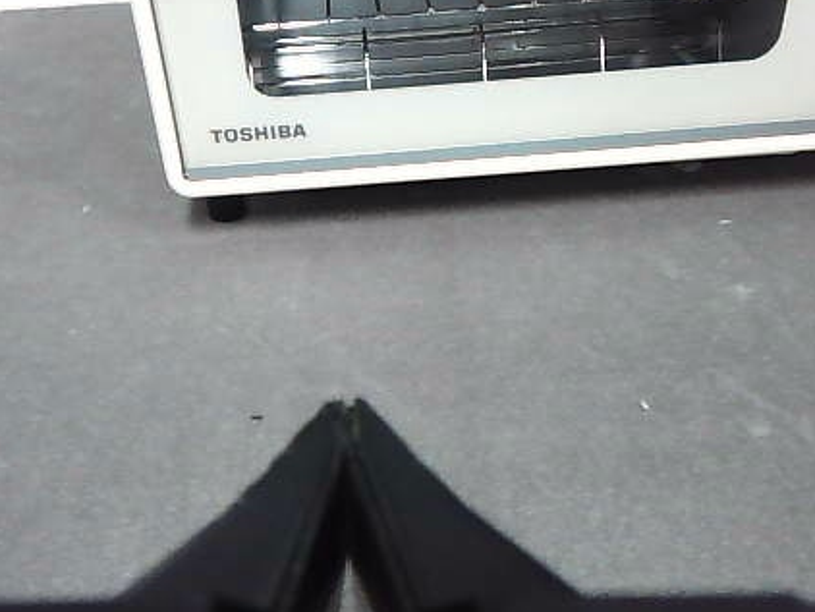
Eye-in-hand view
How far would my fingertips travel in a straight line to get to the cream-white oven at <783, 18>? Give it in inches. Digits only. 12.9
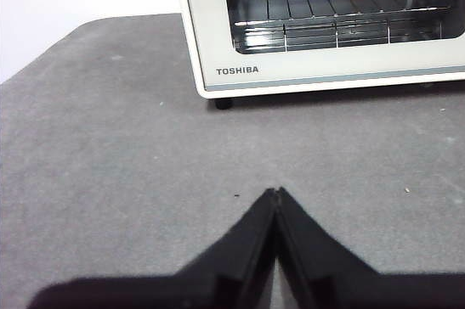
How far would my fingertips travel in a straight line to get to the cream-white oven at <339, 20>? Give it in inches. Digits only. 10.9
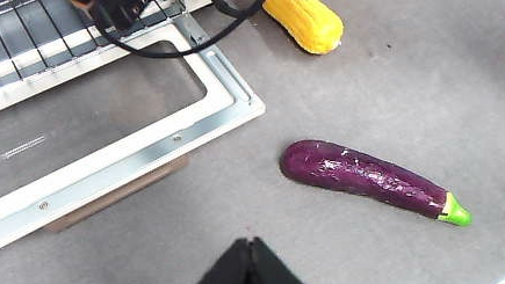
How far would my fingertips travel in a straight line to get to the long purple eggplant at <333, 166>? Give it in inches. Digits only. 13.7
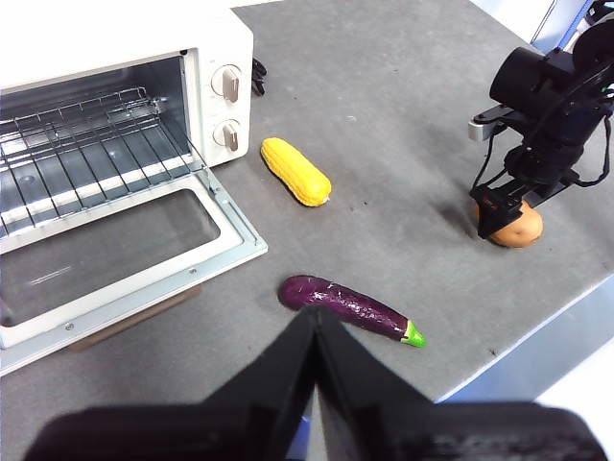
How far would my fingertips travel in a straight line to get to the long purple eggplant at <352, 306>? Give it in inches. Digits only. 14.3
